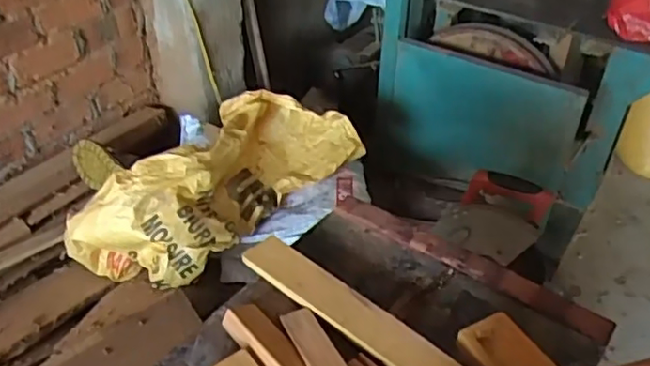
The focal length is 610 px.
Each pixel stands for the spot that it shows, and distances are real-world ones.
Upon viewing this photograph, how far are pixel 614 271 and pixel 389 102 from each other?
790mm

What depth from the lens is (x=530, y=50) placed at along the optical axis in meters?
1.628

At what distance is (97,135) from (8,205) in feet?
1.118

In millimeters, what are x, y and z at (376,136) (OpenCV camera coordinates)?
(153, -139, 1840)

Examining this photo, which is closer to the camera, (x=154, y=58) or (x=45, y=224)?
(x=45, y=224)

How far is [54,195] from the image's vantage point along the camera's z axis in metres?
1.435

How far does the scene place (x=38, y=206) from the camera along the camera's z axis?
4.629 ft

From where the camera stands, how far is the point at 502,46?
1639 mm

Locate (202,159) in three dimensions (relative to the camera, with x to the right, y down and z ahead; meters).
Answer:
(-0.254, -0.050, 1.274)

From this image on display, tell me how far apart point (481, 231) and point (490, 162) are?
505mm

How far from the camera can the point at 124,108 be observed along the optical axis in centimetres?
168.7

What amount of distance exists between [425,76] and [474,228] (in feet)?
1.822

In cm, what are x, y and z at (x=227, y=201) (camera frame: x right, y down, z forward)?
(-21.3, 4.0, 134.6)

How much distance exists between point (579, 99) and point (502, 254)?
0.502 m

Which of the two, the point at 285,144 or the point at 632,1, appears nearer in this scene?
the point at 632,1

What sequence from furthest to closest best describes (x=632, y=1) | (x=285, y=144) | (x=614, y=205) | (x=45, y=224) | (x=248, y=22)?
(x=614, y=205), (x=248, y=22), (x=285, y=144), (x=45, y=224), (x=632, y=1)

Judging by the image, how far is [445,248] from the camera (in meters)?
0.811

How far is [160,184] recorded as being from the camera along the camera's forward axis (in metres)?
1.227

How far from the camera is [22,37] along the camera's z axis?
138.9 centimetres

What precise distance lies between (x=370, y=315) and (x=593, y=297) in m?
1.151

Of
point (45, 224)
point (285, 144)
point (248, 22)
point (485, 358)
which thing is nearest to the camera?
point (485, 358)

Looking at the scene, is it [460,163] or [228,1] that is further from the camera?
[460,163]

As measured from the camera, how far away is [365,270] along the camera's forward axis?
79.0cm
